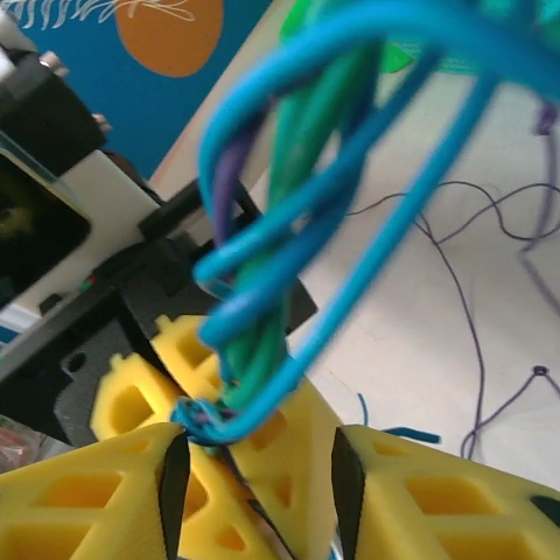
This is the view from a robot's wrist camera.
Question: which way do i move the gripper sideways to get away from the small knot at (548, 113)?
Answer: left

Question: Along the gripper's pointing axis, does a displacement of 6.8 inches bring the fingertips beyond the plane level with the small knot at (548, 113)?
Answer: No

